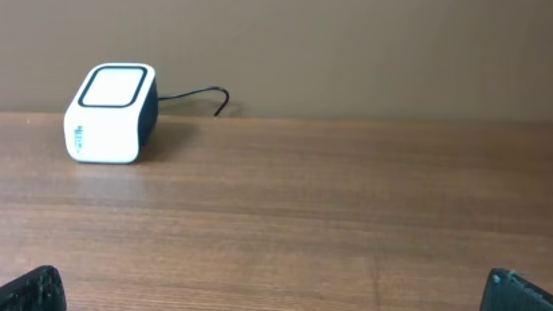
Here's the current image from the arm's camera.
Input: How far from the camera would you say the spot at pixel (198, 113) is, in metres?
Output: Its depth is about 0.65 m.
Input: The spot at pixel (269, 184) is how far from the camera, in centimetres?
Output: Looks like 48 cm.
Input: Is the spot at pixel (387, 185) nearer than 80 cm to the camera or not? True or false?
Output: true
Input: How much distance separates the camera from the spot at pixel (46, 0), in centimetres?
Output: 59 cm or so.
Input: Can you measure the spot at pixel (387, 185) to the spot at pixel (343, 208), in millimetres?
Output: roughly 68 mm
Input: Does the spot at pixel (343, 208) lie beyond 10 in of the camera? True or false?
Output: true
